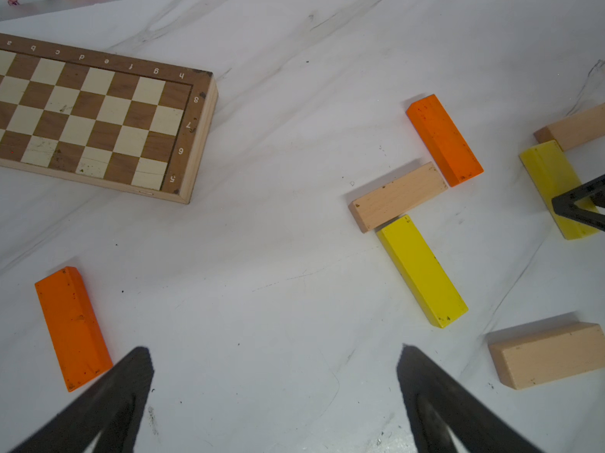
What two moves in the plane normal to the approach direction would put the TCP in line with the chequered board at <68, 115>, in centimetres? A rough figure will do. 19 centimetres to the left, 6 centimetres up
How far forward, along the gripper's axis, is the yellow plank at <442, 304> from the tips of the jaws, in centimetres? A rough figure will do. 10 centimetres
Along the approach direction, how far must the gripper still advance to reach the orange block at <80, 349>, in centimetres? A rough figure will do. 8 centimetres
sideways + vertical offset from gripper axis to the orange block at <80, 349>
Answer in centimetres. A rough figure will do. 16 centimetres to the left, 9 centimetres down
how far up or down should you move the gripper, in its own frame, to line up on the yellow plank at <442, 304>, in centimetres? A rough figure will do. 7 centimetres down
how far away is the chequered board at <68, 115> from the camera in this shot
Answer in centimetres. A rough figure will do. 24 centimetres
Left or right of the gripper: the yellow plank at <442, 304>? right
